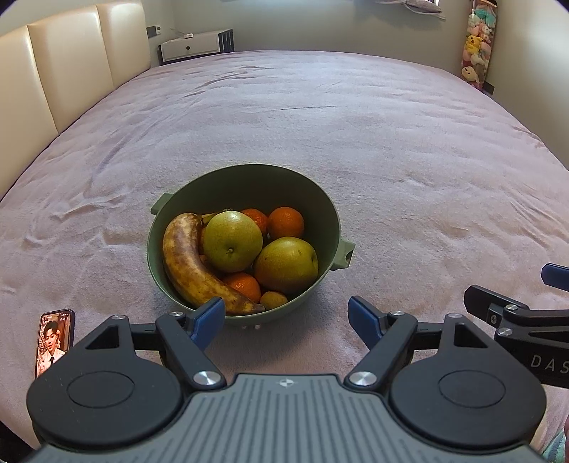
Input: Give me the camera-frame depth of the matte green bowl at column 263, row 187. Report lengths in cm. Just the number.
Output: 31.8
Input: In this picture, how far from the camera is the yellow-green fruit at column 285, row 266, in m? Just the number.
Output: 0.249
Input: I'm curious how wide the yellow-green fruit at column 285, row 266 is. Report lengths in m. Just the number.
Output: 0.064
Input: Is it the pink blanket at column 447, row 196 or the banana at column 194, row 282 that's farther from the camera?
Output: pink blanket
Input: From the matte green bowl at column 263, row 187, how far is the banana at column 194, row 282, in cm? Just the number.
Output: 15.0
